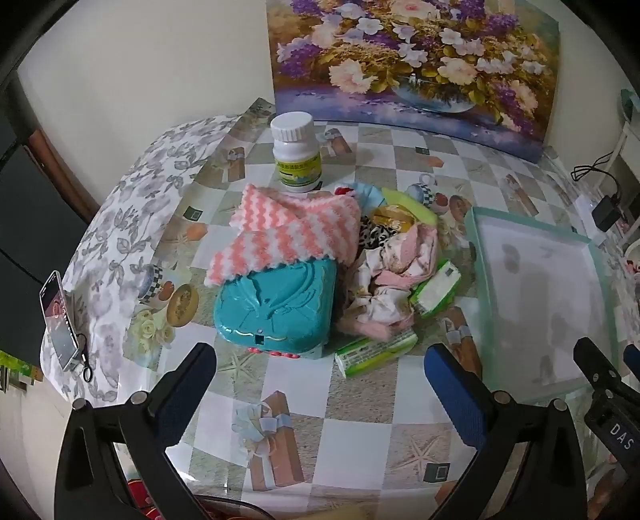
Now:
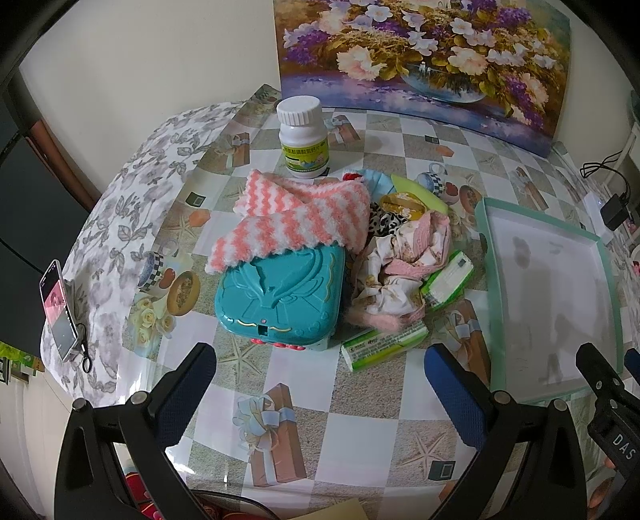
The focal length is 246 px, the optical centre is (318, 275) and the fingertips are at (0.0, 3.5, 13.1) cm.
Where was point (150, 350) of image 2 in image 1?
[150, 360]
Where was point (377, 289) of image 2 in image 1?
[367, 299]
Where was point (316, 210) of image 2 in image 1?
[308, 225]
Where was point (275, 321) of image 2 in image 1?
[270, 331]
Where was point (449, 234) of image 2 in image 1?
[436, 245]
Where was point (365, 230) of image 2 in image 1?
[355, 243]
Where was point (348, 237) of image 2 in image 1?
[339, 251]
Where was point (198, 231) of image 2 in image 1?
[196, 244]
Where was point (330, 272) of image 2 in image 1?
[321, 284]
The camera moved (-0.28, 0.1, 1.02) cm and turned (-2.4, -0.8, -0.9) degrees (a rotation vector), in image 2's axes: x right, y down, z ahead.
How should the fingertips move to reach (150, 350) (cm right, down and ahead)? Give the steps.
In image 1: (150, 360)
Lens distortion: too large to triangulate
Estimated depth ≈ 21.7 cm
Right of the camera ≈ -18.8 cm
Down from the camera ≈ 8.3 cm
From the fingertips = (right, down, depth) - fingertips = (-18.8, 8.3, 21.7) - (0.0, 3.5, 13.1) = (-18.8, 4.8, 8.6) cm
If I closed now, would that point be between the fingertips? no
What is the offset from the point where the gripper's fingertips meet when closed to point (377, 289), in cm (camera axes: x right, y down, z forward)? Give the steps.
In image 1: (367, 299)
Lens distortion: small
Corrected for the turn = (367, 299) rotated by (2.4, 0.8, 0.9) degrees = (370, 289)
Disparity in x = 370 - 377 = -7 px, too small to triangulate
Estimated depth ≈ 17.5 cm
Right of the camera = (x - centre x) · depth / focal length = (377 - 318) · 17.5 / 246 = 4.2 cm
Down from the camera = (y - centre y) · depth / focal length = (289 - 275) · 17.5 / 246 = 1.0 cm
From the fingertips = (right, down, depth) - fingertips = (4.2, 1.0, 17.5) - (0.0, 3.5, 13.1) = (4.2, -2.5, 4.4) cm
If I closed now, would that point be between the fingertips? no
